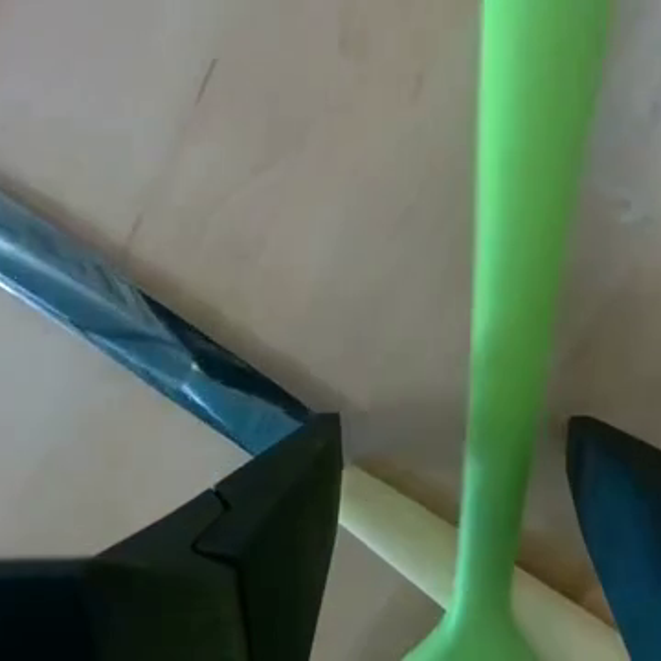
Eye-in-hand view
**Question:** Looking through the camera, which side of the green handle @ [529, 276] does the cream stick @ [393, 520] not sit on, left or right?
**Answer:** right

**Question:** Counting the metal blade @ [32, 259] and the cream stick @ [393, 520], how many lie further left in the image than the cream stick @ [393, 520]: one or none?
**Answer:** one

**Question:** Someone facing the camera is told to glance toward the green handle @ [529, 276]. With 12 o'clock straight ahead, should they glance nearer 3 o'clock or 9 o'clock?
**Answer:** 9 o'clock

